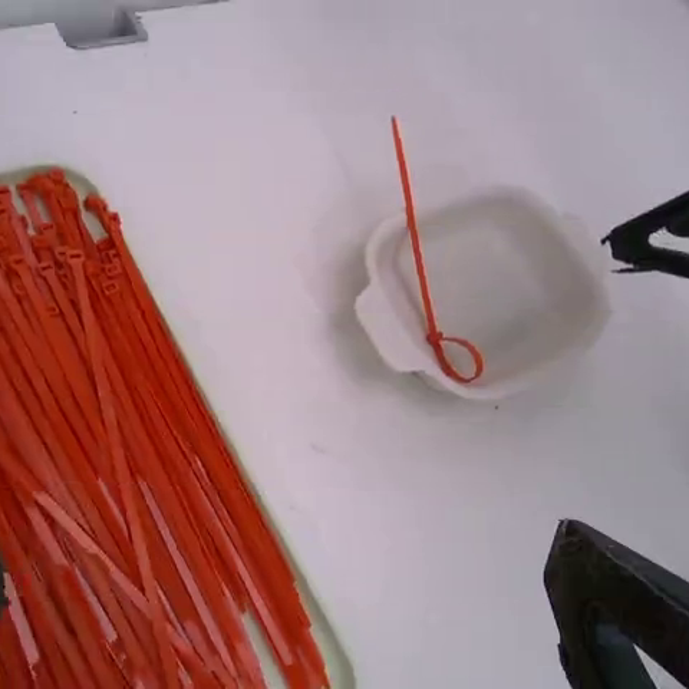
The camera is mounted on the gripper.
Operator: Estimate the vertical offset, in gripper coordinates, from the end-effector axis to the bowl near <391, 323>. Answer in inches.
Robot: 2.6 down
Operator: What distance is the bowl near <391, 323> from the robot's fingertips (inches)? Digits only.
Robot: 10.7
